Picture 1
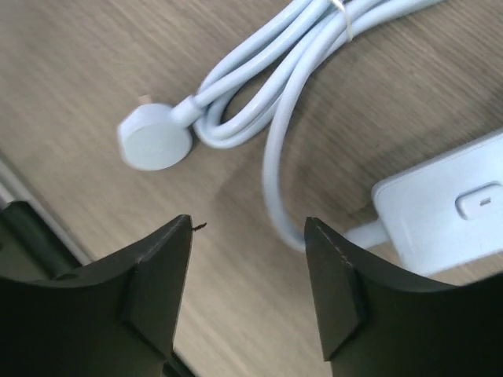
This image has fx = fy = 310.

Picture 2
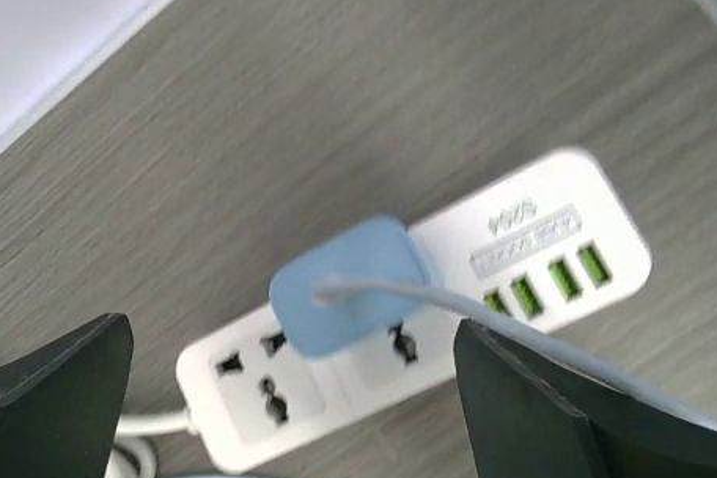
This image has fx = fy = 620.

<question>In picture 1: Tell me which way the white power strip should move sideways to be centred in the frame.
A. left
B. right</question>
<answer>A</answer>
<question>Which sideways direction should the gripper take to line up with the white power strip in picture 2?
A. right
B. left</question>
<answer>A</answer>
